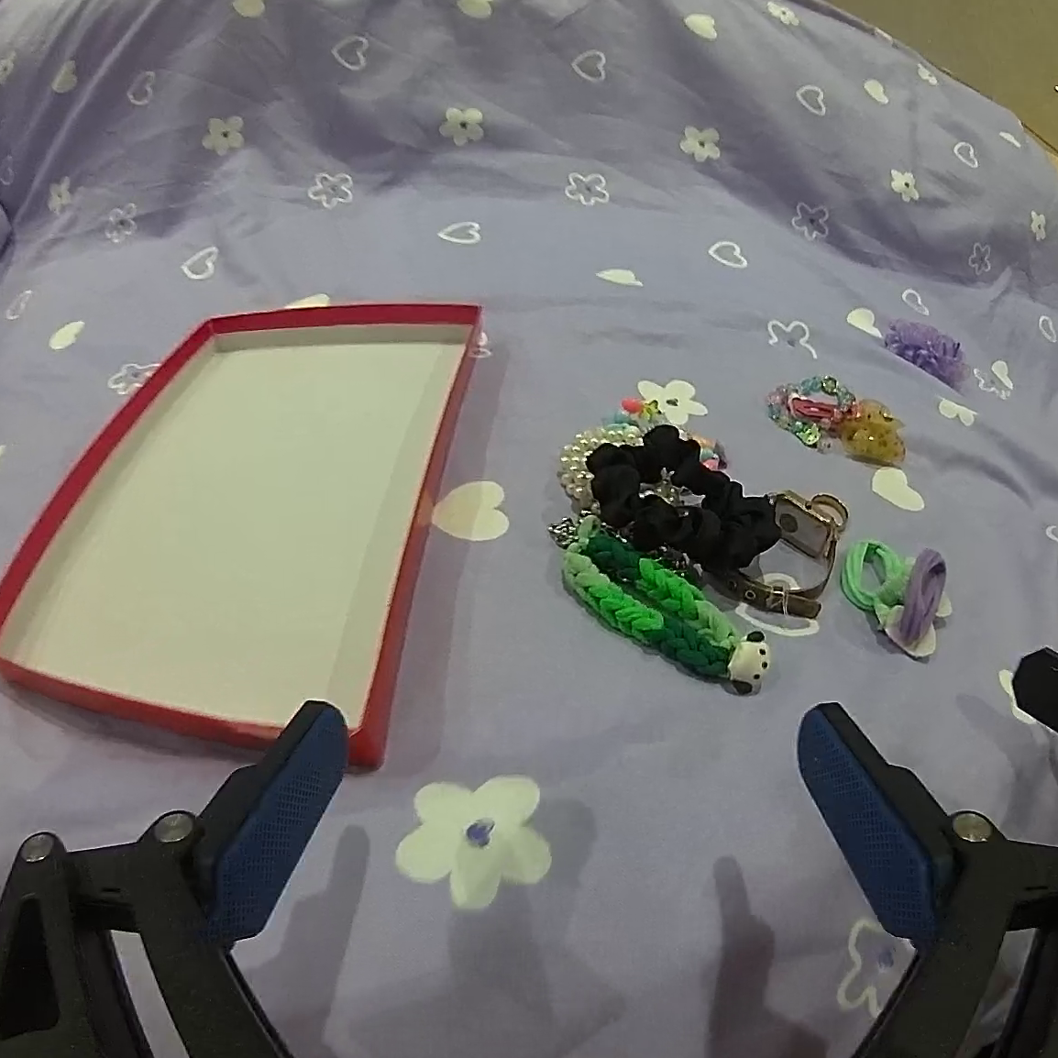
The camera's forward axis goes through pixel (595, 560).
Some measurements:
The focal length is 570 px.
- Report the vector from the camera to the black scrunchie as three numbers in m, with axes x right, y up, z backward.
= 0.062, 0.007, -0.225
